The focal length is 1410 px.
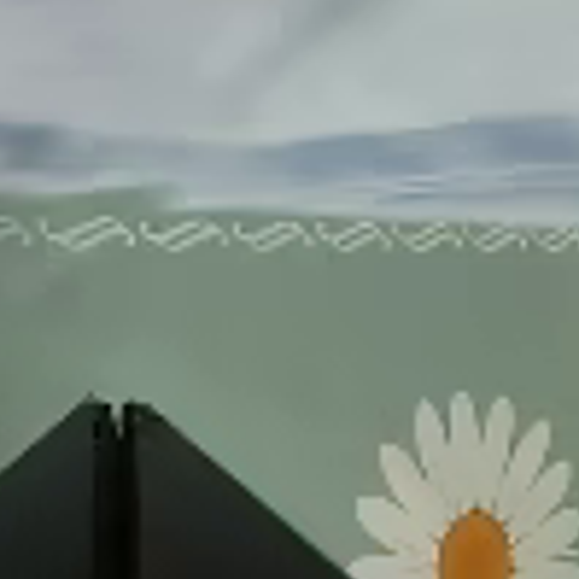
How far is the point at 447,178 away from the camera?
495 mm

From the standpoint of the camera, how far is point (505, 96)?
20.37 inches

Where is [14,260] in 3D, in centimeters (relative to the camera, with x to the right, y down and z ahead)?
(-7.5, -0.8, 37.8)

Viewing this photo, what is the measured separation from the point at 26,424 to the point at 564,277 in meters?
0.236

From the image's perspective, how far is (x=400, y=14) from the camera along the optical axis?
48.4cm

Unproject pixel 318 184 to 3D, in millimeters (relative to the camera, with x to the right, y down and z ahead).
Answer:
(9, -34, 454)

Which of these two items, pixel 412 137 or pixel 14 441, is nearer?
pixel 14 441

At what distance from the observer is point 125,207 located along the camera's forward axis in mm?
403

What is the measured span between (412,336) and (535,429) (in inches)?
2.72

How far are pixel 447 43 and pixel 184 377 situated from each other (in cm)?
16.5

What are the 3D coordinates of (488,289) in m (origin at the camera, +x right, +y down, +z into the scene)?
(0.069, 0.000, 0.505)

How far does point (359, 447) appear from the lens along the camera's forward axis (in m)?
0.459

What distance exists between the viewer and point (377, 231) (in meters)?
0.471

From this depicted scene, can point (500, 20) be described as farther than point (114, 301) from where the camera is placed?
Yes

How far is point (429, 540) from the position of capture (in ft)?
1.565

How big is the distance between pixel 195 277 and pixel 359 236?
2.75 inches

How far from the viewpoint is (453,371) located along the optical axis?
490 millimetres

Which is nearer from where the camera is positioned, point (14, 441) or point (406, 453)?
point (14, 441)

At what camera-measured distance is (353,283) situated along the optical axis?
46.2cm

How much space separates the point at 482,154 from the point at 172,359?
0.156 m

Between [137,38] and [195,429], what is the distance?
0.117 m
